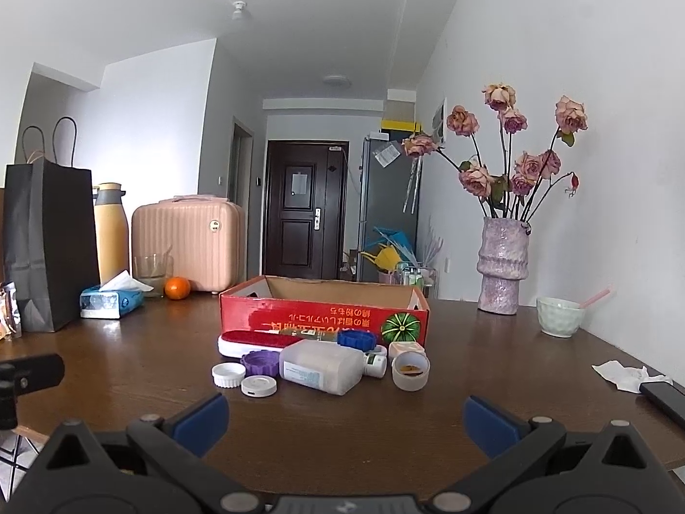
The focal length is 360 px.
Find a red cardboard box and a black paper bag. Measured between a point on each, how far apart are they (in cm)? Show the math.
Red cardboard box: pixel (267, 303), depth ≈ 54.9 cm
Black paper bag: pixel (51, 257), depth ≈ 49.5 cm
Difference across the image ≈ 43.4 cm
Depth difference = 54.9 − 49.5 = 5.4 cm
Total distance = √(difference across the image² + depth difference²) = √(43.4² + 5.4²) = 43.7 cm
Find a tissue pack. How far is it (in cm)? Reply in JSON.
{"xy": [97, 303], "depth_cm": 60.6}
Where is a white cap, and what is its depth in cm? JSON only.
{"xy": [229, 373], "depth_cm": 40.5}
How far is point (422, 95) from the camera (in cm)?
310.6
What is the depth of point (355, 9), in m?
2.096
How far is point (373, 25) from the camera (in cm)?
233.6
